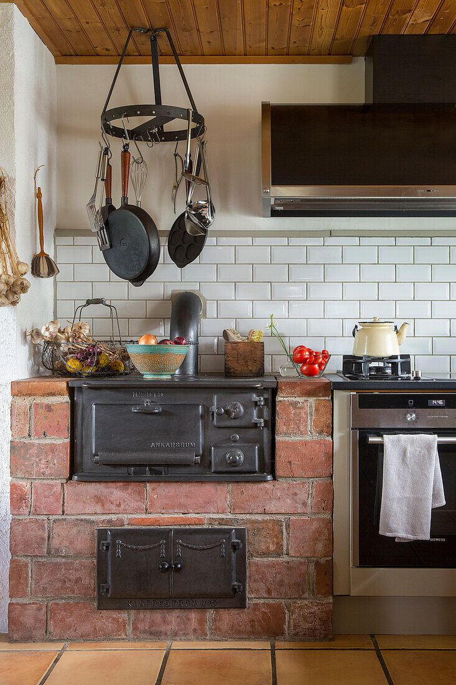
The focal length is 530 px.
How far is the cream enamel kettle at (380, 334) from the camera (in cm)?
234.6
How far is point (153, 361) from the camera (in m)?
2.160
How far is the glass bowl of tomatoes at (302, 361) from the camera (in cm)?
227.0
